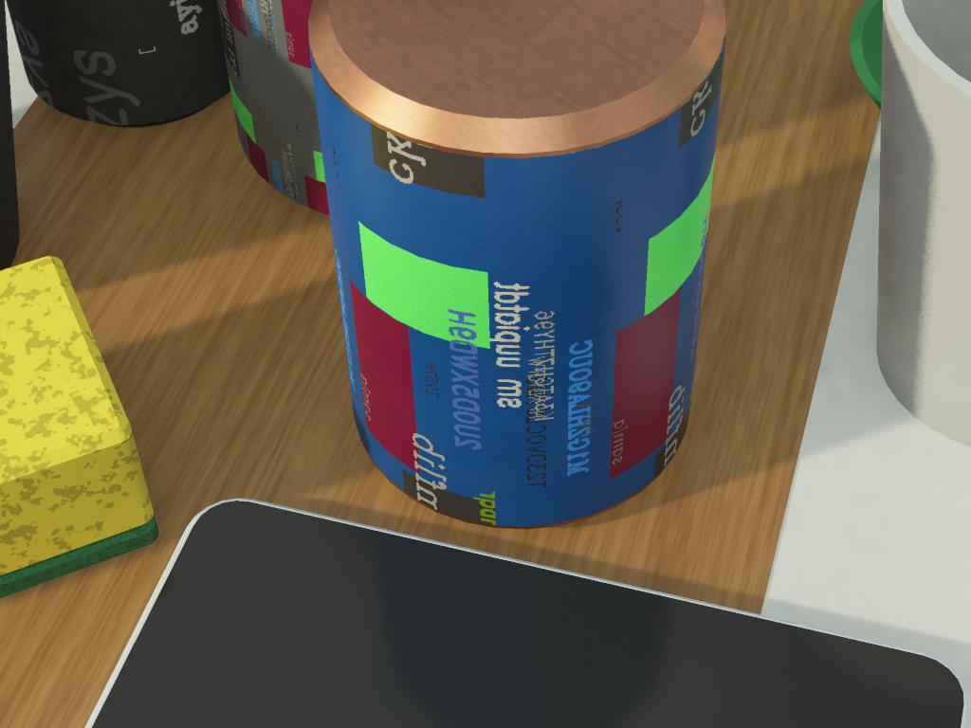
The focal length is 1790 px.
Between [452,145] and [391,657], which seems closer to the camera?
[452,145]

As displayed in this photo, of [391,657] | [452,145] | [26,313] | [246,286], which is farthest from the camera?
[246,286]

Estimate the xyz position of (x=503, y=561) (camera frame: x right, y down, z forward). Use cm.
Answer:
(0.4, 4.0, 35.8)

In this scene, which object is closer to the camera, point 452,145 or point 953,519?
point 452,145

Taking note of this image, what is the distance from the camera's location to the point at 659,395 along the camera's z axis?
356mm

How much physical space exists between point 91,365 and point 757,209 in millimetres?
169

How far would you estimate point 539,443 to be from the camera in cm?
34.9

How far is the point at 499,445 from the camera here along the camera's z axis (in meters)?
0.349

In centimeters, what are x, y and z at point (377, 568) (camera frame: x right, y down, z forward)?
(-2.1, 4.1, 35.8)

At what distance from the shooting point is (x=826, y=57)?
476 mm

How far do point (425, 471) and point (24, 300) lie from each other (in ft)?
0.297

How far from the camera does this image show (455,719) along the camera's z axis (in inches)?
13.16

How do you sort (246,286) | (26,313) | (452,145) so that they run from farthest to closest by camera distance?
(246,286) > (26,313) > (452,145)

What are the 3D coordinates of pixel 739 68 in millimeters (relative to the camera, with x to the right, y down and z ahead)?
(67, -78, 474)

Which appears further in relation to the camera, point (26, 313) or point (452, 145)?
point (26, 313)

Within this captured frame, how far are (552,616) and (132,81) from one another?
18.3 centimetres

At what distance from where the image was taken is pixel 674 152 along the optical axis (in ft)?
1.011

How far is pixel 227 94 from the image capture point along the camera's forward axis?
0.472m

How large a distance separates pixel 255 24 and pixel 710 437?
13.6 centimetres

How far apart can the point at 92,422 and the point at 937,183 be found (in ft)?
0.550

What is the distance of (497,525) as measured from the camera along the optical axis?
36.9 centimetres

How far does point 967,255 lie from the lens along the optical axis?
342mm

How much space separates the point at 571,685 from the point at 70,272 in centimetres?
16.8
